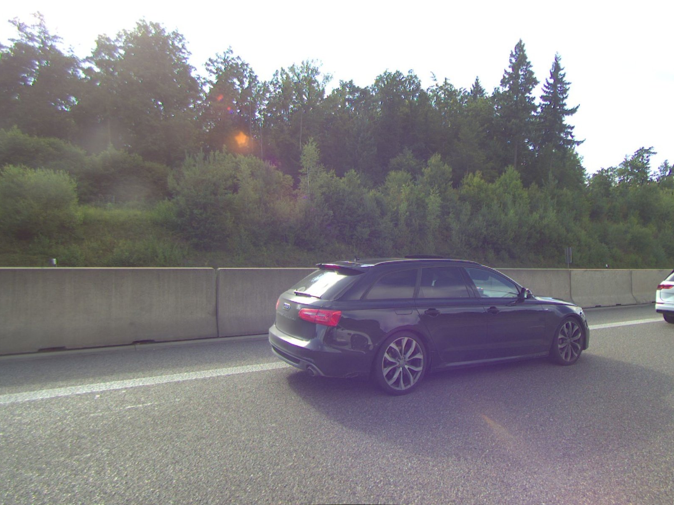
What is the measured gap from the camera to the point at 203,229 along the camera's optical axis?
27.8m

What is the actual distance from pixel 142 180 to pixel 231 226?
11.6 metres

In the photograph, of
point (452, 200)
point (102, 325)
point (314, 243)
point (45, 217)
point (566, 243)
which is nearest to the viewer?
point (102, 325)

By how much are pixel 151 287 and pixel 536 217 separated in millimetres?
45606

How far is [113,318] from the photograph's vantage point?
6679 mm

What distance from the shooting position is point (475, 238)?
4070 centimetres

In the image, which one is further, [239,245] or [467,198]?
[467,198]

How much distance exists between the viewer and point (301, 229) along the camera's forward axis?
3227 cm

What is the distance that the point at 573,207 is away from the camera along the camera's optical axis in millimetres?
58528

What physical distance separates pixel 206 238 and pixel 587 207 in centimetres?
5958

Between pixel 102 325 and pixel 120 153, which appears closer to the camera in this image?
pixel 102 325

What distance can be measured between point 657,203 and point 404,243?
227 ft

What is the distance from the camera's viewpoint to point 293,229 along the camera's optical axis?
31333 mm

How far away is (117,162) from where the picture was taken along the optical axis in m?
35.1

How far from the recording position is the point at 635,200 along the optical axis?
7282 cm

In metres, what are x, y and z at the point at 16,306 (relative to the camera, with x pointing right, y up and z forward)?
(-4.54, -0.74, 6.10)

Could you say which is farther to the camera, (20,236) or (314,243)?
(314,243)

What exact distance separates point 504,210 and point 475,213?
4.80m

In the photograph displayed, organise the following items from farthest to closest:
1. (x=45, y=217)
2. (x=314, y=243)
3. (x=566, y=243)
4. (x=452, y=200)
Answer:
(x=566, y=243) → (x=452, y=200) → (x=314, y=243) → (x=45, y=217)

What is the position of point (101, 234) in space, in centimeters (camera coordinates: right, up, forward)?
(-1477, 111, 2678)

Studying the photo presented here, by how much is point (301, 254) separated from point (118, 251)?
38.8ft

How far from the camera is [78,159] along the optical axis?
116 feet

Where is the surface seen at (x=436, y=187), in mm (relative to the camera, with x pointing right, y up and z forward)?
(10877, 6748, 44795)
